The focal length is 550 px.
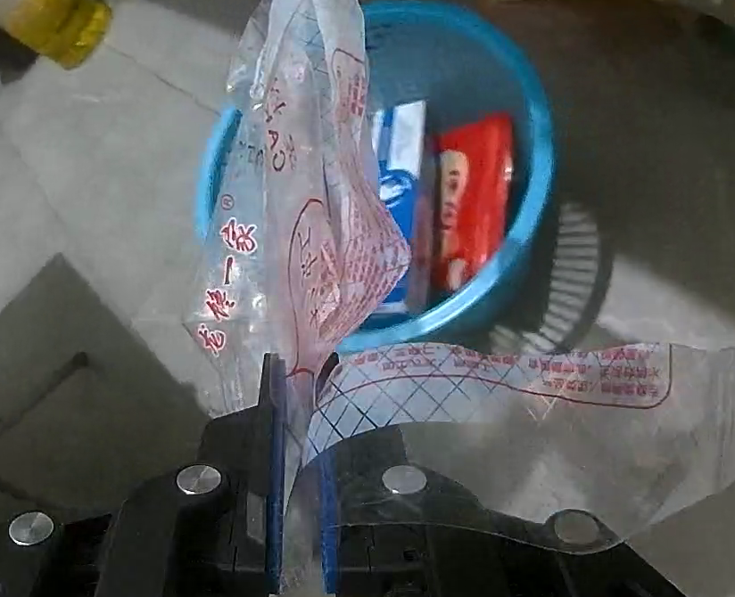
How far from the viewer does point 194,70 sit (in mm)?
742

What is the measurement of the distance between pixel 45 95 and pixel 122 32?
0.23 m

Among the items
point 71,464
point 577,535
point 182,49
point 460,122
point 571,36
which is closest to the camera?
point 577,535

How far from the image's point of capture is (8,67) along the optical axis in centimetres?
97.8

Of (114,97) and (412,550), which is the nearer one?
(412,550)

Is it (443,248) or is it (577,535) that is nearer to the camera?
(577,535)

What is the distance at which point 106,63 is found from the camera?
0.85 m

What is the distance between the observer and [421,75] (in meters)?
0.40

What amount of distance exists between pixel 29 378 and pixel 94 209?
0.959ft

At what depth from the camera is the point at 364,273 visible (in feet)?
0.42

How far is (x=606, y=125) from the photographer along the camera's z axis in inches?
18.54

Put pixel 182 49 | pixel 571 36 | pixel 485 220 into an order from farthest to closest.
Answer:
pixel 182 49
pixel 571 36
pixel 485 220

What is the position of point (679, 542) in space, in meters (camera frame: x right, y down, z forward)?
(0.275, 0.217, 0.389)

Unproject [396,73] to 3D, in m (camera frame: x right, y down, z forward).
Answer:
(0.026, -0.178, 0.411)

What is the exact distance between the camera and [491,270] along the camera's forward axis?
0.903 ft

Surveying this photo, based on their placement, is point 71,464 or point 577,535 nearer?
point 577,535

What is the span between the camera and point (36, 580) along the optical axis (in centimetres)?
5.2

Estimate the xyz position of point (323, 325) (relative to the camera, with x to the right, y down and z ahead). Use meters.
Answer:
(-0.009, 0.006, 0.119)

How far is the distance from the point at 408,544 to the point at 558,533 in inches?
0.83

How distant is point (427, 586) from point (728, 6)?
0.693ft

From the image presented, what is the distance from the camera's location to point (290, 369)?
10.9 cm

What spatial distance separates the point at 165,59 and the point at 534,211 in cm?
73.0

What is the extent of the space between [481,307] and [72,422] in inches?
25.22
